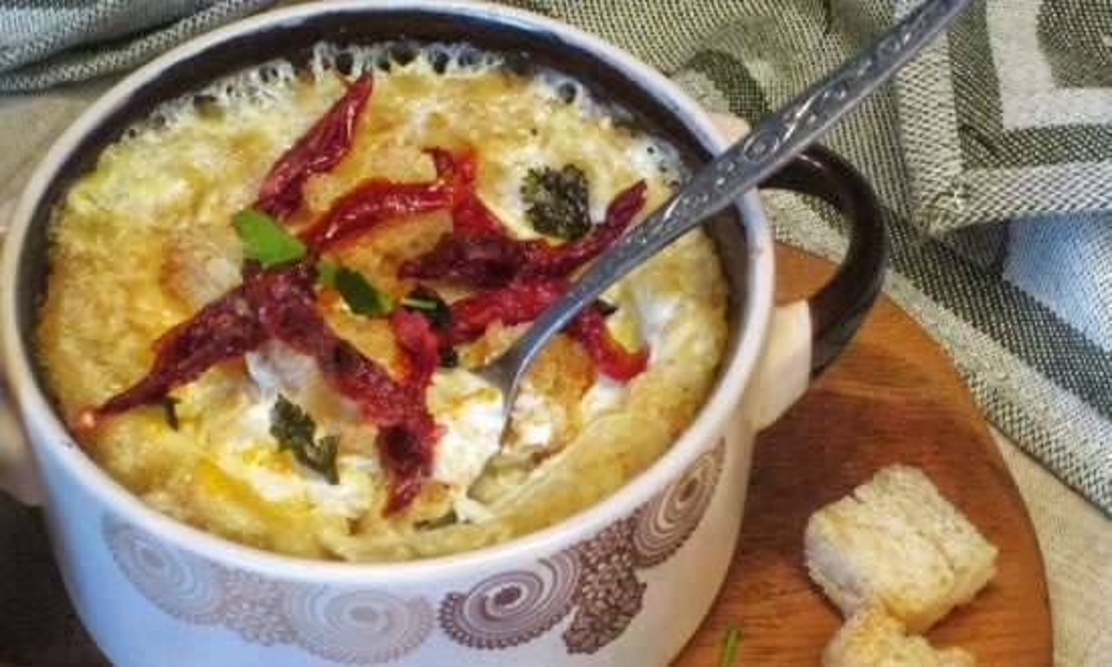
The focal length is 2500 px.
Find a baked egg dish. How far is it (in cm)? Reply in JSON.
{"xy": [375, 306], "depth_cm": 40.8}
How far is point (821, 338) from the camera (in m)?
0.405
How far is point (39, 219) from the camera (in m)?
0.405
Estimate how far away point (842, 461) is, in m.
0.451
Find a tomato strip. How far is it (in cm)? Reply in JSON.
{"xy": [358, 372], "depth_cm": 39.3}
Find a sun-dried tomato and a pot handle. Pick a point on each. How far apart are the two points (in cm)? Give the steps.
Sun-dried tomato: pixel (520, 255), depth ≈ 41.8 cm
Pot handle: pixel (836, 298), depth ≈ 40.5 cm
Offset in the image plane ≈ 5.2 cm
Depth offset = 41.8 - 40.5 = 1.3 cm
Total distance = √(offset in the image plane² + depth offset²) = √(5.2² + 1.3²) = 5.4 cm
